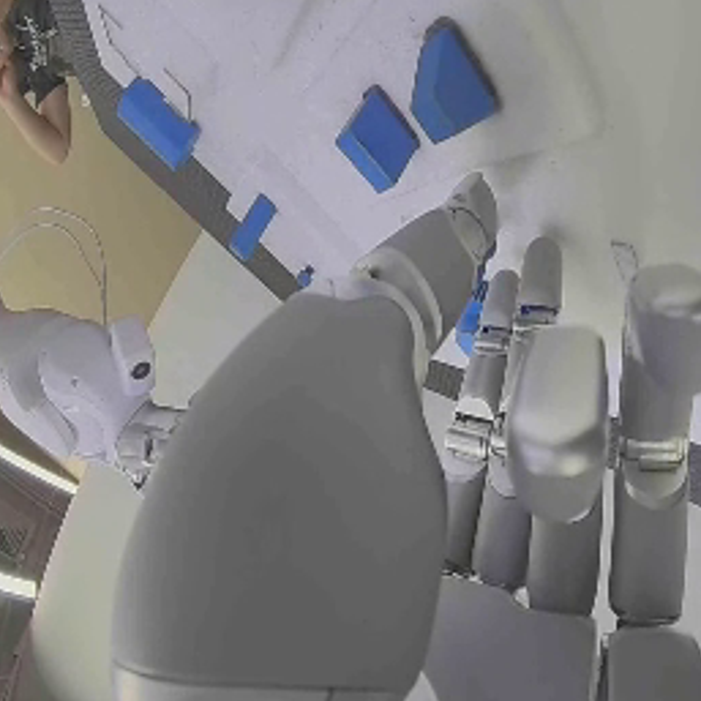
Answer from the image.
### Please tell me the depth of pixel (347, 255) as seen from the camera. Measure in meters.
0.240

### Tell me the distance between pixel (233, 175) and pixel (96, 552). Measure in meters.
1.301

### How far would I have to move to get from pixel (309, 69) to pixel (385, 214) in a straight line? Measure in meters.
0.070

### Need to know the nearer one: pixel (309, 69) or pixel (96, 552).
pixel (309, 69)

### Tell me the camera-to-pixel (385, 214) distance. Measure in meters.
0.179

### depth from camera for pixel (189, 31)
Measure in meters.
0.149

